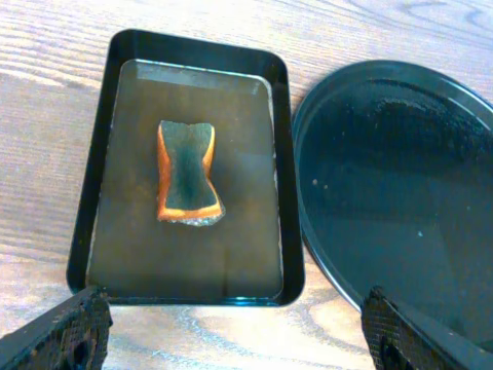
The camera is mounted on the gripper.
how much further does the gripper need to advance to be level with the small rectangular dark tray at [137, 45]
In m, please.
~0.315 metres
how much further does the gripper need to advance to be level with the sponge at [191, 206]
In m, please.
~0.186 metres
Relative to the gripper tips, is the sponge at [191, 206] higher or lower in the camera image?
Higher
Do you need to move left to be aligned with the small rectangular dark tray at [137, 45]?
Yes
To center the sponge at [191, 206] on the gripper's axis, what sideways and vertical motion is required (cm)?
Left by 4.1 centimetres, down by 7.4 centimetres
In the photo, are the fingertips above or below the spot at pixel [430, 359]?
Above
